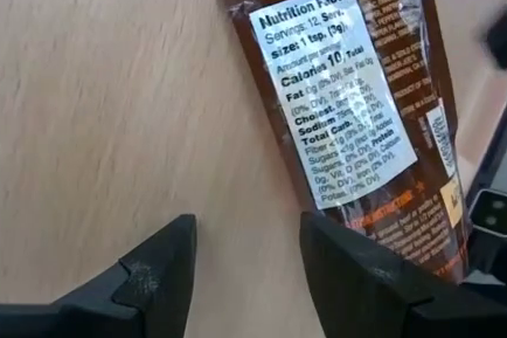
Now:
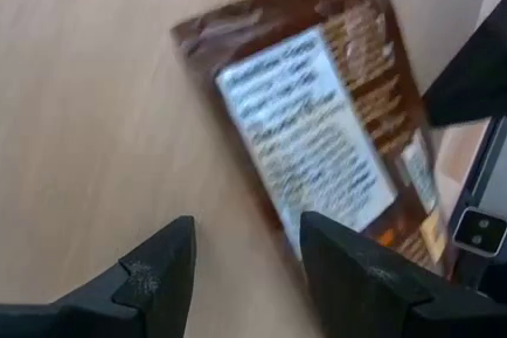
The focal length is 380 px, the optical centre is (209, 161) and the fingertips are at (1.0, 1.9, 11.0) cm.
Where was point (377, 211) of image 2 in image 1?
[400, 168]
